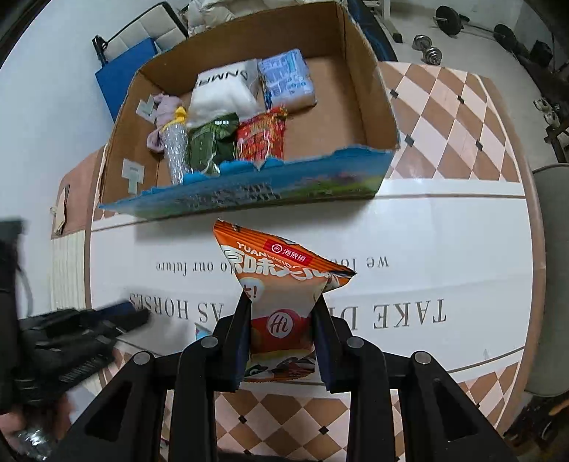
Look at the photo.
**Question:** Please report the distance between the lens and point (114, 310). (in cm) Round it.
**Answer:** Approximately 16 cm.

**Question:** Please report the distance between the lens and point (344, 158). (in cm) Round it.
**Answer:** Approximately 15 cm.

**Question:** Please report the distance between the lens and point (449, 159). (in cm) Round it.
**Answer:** Approximately 22 cm.

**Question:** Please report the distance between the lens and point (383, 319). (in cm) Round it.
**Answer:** Approximately 22 cm.

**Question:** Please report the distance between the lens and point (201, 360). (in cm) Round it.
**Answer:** Approximately 6 cm.

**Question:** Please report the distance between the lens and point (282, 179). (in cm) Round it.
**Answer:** Approximately 19 cm.

